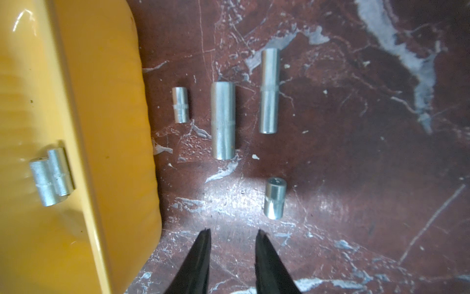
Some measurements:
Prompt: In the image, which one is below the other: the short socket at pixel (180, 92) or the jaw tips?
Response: The jaw tips

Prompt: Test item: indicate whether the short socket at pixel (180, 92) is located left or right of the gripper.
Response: Left

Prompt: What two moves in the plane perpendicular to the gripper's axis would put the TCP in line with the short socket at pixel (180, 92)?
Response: 1.5 inches left; 2.6 inches up

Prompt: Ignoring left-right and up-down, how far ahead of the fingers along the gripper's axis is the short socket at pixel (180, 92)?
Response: 2.3 inches

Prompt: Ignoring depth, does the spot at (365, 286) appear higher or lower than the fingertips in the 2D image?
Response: Lower

